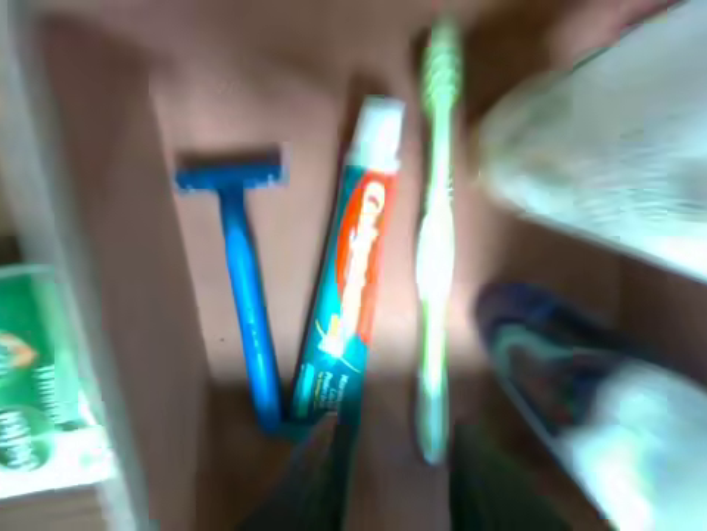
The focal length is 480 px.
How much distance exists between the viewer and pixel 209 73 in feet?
0.61

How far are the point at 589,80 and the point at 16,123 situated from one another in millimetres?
129

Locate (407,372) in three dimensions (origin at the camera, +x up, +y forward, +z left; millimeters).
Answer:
(-49, 218, -25)

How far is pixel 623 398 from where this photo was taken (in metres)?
0.12

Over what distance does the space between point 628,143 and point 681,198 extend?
1.7cm

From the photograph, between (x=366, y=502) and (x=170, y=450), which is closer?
(x=170, y=450)

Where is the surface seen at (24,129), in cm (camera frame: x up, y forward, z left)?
(2.9, 10.5, 6.9)

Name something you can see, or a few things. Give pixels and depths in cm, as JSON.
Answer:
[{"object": "toothpaste tube", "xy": [346, 282], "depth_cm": 19.8}, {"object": "green-labelled packet", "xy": [18, 381], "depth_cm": 17.8}, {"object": "blue razor", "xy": [246, 295], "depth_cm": 19.8}, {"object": "green toothbrush", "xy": [433, 251], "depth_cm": 20.6}]

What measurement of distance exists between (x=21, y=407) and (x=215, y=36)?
154 mm

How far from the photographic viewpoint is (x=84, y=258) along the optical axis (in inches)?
4.88

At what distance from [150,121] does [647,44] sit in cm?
16.3

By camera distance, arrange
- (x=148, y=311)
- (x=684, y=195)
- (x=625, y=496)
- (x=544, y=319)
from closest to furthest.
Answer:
(x=684, y=195), (x=625, y=496), (x=148, y=311), (x=544, y=319)

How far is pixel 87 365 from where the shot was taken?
0.396 ft

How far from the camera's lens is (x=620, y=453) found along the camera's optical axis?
4.72 inches

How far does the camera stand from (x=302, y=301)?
20.8 centimetres

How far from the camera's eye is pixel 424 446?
227 mm

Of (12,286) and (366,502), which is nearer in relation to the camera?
(12,286)

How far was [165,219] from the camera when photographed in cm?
18.3
